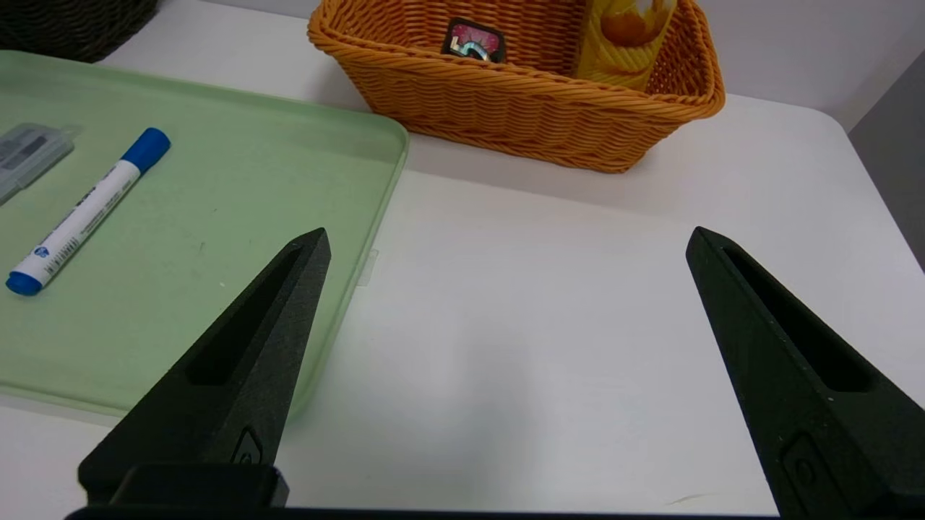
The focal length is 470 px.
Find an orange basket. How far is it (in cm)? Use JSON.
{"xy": [512, 107], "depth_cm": 33.6}
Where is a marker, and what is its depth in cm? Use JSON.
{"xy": [30, 275], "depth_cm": 26.2}
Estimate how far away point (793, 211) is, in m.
0.38
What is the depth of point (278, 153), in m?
0.36
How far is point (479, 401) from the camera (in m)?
0.26
